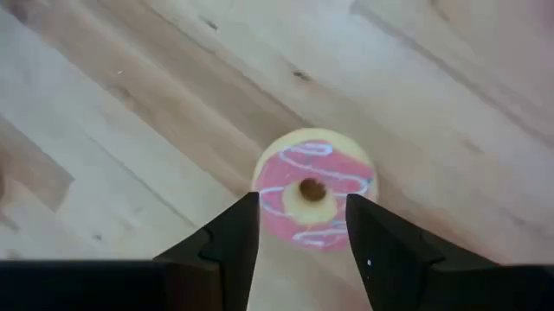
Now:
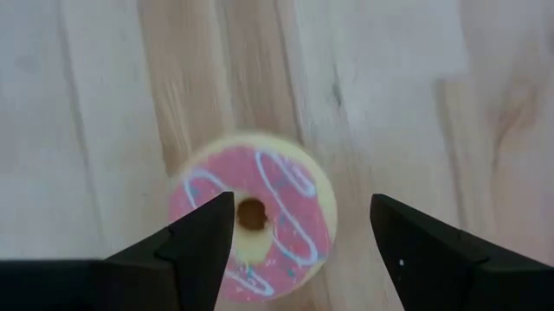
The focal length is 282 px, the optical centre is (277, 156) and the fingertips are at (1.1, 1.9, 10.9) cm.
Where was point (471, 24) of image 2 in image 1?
out of view
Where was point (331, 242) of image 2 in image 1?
[371, 167]
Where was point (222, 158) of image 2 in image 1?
[266, 173]
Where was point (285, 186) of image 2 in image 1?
[311, 159]
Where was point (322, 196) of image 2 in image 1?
[340, 146]
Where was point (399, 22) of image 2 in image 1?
out of view
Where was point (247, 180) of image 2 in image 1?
[289, 173]
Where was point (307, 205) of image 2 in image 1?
[334, 158]
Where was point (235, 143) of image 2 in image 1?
[266, 159]
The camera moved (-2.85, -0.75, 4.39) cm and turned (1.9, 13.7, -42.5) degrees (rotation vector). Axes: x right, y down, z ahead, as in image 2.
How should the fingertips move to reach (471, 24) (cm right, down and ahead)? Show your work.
Same point in image 1: out of view, so can't triangulate
Depth ≈ 15.1 cm
Right of the camera ≈ 10.5 cm
Down from the camera ≈ -7.2 cm
From the fingertips = (right, down, depth) − fingertips = (10.5, -7.2, 15.1) − (1.1, 1.9, 10.9) = (9.4, -9.1, 4.2) cm
If I closed now, would that point be between the fingertips? no
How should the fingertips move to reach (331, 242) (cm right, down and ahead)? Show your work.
Same point in image 1: (371, 167)
Lens distortion: small
With the camera's turn undone = (371, 167) rotated by (-1.9, -13.7, 42.5) degrees = (273, 210)
Disparity in x = 273 − 331 = -58 px
Pixels from centre = 273 − 277 = -4 px
Depth = (focal length × move right − pixels from centre × move ahead) ÷ disparity = (282 × (-2.85) − (-4) × 4.39) ÷ (-58) = (-803.7 − (-17.56)) ÷ (-58) = -786.14 ÷ (-58) = 13.6 cm
Right of the camera = (x − centre x) × depth ÷ focal length = (331 − 277) × 13.6 ÷ 282 = 2.6 cm
Down from the camera = (y − centre y) × depth ÷ focal length = (242 − 156) × 13.6 ÷ 282 = 4.1 cm
From the fingertips = (right, down, depth) − fingertips = (2.6, 4.1, 13.6) − (1.1, 1.9, 10.9) = (1.5, 2.2, 2.7) cm
If I closed now, would that point be between the fingertips? no
